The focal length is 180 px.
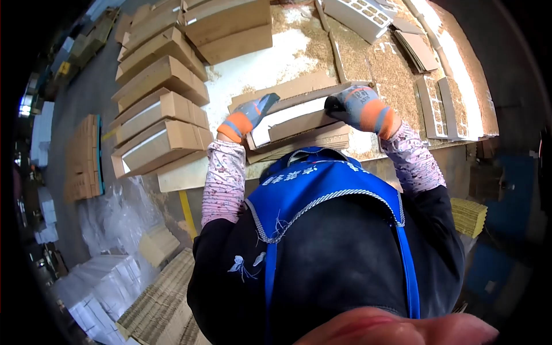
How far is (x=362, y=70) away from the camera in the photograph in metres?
0.588

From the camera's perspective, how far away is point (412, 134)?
0.240 metres

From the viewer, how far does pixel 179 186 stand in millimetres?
690

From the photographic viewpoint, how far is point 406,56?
0.560 metres

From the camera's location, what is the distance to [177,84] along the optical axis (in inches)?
15.98

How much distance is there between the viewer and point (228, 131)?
325 mm

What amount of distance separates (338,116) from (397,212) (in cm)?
19.7

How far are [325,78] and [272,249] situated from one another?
58.3 centimetres

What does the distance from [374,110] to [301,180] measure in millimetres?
167

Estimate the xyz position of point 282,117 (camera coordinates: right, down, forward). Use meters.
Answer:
(-0.003, -0.140, 0.454)

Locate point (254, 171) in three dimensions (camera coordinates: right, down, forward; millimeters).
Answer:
(-117, 4, 691)

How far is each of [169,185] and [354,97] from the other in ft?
2.625

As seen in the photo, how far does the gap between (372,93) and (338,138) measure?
0.324 meters

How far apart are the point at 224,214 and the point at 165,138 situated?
26.7cm

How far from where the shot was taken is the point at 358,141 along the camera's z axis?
67.3 cm

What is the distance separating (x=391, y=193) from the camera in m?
0.262

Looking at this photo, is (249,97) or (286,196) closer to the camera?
(286,196)

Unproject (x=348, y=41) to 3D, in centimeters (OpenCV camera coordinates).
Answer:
(28.1, -56.2, 57.8)

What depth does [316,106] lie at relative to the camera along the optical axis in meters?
0.454
